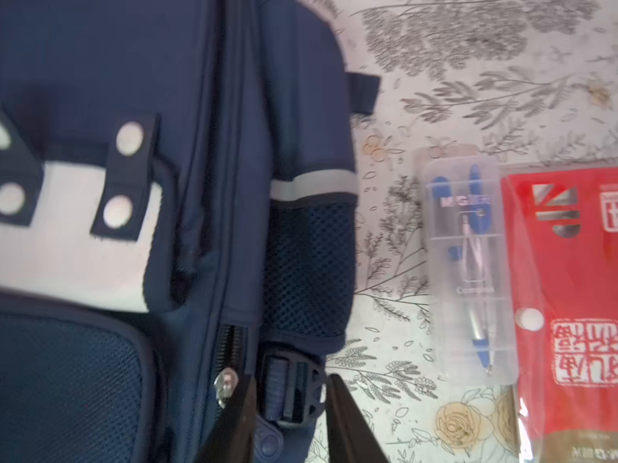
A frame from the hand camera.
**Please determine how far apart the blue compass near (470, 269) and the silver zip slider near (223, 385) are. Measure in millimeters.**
150

